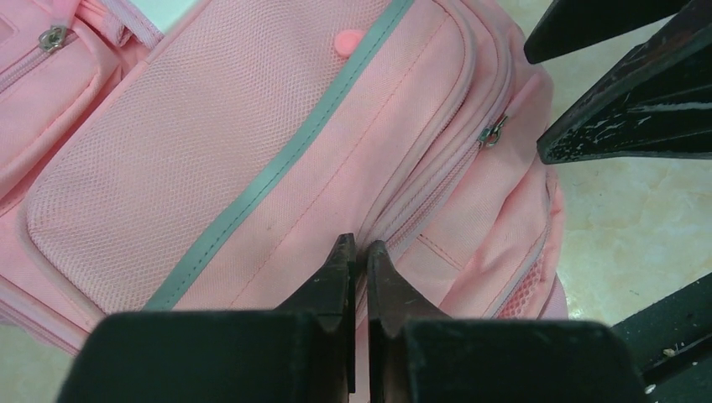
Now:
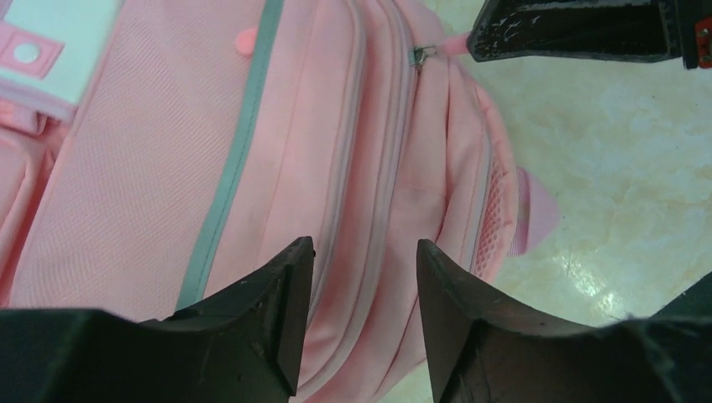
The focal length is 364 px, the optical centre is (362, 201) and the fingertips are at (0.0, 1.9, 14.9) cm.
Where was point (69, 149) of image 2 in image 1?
[138, 74]
